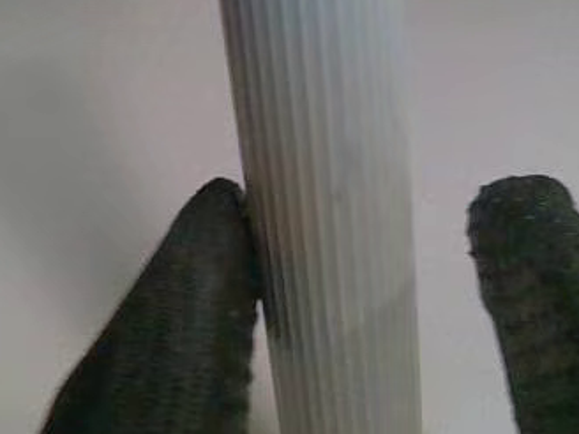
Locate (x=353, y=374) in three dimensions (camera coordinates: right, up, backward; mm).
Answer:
(9, -21, -98)

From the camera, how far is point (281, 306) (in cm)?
9.5

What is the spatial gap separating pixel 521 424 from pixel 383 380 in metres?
0.026

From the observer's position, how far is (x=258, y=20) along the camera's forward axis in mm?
79

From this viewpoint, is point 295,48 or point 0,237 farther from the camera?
point 0,237

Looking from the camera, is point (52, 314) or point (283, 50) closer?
point (283, 50)

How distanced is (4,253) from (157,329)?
0.627 ft

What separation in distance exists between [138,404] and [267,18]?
4.2 cm

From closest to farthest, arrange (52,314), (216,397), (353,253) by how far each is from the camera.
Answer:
1. (216,397)
2. (353,253)
3. (52,314)

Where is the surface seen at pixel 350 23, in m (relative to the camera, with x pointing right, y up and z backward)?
(0.007, 0.021, -0.078)

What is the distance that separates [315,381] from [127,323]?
0.123 ft

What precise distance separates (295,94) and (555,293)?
3.5 centimetres

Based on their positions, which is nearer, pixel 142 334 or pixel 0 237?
pixel 142 334

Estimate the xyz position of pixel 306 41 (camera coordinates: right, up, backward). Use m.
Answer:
(0.002, 0.019, -0.078)

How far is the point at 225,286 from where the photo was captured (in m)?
0.078

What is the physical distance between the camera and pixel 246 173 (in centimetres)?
9.0

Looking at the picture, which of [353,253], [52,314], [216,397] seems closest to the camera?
[216,397]

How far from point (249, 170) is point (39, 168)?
222mm

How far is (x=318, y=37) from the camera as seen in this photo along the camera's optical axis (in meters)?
0.078

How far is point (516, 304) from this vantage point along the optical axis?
7.8cm

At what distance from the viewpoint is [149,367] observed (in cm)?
6.6

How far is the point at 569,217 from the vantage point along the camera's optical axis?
7.9 cm

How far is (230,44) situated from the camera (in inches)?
3.33
